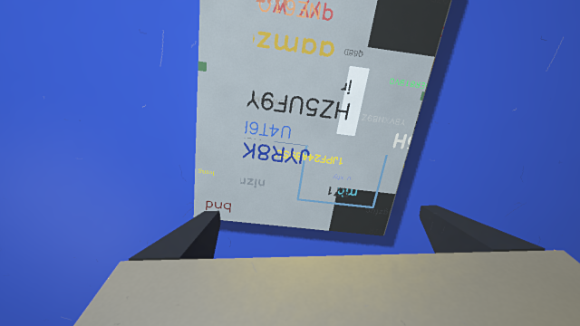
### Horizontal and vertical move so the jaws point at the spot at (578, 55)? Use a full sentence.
The gripper is lined up with the spot at (578, 55) once it moves 16.5 cm right and 5.0 cm up.

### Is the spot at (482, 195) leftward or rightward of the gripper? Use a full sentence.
From the hand's current position, the spot at (482, 195) is to the right.

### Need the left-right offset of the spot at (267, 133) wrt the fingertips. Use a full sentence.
The sideways correction needed to align the end effector with the spot at (267, 133) is 2.4 cm left.

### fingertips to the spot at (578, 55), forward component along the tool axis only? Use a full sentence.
In the pointing direction, the distance still to close between the jaws and the spot at (578, 55) is 10.1 cm.

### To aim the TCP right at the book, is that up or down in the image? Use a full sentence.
In this camera frame, the fingers aim at the book once they move up.

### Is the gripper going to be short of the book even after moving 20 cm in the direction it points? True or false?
false

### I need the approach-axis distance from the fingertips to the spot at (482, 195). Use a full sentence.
The gripper's remaining advance to be level with the spot at (482, 195) is 10.1 cm.

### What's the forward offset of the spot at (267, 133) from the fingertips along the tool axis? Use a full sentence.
Along the gripper's pointing direction, the spot at (267, 133) lies ahead of the fingertips by 8.2 cm.

